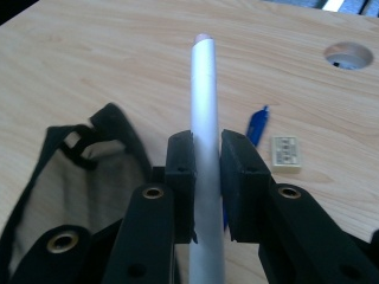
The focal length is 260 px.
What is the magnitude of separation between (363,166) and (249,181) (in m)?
0.19

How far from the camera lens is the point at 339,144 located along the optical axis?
23.3cm

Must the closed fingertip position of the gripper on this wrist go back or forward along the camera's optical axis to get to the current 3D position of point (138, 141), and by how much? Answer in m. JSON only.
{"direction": "forward", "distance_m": 0.081}

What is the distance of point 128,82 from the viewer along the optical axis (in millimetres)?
320

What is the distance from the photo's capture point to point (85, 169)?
9.83 inches

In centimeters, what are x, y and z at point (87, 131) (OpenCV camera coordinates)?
(-9.2, -0.9, 22.8)

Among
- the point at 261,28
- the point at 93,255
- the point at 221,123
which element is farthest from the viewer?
the point at 261,28

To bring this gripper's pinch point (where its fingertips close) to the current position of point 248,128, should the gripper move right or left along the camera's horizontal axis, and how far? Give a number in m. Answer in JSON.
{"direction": "right", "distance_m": 0.051}

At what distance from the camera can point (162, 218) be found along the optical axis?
0.205ft

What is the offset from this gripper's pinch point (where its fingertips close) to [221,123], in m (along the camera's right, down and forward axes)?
(0.027, -0.025, 0.151)

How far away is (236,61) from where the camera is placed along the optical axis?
1.036ft

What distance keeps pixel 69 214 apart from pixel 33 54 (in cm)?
28.9

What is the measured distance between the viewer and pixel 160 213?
0.06m

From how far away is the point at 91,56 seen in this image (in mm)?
363

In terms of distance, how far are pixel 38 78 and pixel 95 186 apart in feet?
0.69

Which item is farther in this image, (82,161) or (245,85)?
(245,85)

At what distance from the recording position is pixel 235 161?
8.3 cm

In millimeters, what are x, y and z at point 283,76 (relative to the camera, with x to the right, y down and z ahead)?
(105, -73, 291)

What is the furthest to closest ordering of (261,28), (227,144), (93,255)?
1. (261,28)
2. (227,144)
3. (93,255)

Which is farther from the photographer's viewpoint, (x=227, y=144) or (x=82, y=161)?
(x=82, y=161)

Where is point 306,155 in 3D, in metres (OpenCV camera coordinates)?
(0.103, 0.012, 0.231)

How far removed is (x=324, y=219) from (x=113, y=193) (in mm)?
200

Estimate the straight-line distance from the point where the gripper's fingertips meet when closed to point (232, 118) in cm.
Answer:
16.0

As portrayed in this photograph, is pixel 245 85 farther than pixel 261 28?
No

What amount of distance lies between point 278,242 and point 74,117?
283 mm

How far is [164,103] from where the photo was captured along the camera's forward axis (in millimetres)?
290
